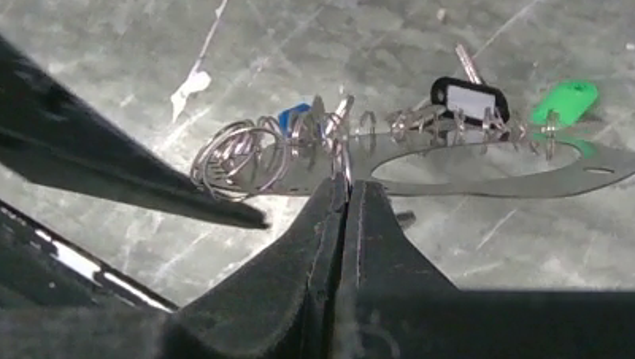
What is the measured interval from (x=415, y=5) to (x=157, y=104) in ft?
0.536

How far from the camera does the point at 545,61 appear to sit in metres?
0.348

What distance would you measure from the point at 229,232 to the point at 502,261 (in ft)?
0.519

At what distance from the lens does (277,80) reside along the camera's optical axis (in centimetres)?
39.2

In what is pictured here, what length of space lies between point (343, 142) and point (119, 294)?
172 mm

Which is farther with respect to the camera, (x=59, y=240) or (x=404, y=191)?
(x=59, y=240)

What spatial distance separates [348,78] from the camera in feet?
1.248

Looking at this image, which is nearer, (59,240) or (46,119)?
(46,119)

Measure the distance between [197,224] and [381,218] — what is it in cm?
31.8

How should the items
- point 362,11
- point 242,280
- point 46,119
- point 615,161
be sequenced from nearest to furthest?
point 242,280
point 46,119
point 615,161
point 362,11

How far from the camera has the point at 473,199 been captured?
372 millimetres

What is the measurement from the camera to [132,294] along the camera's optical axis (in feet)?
1.446

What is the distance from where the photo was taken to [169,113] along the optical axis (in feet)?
1.362

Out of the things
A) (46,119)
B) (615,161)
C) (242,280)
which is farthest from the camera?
(615,161)

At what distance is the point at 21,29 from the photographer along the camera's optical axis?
435 millimetres

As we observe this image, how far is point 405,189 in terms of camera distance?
0.382 metres

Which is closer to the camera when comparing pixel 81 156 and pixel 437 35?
pixel 81 156

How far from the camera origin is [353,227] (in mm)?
110

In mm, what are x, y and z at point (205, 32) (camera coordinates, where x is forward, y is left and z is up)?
(400, 64, 85)

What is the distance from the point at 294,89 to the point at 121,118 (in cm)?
11.1

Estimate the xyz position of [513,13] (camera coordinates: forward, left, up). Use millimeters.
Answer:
(349, -103, 87)

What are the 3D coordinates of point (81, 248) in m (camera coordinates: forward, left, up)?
(0.447, 0.145, -0.041)

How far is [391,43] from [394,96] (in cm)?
2.9
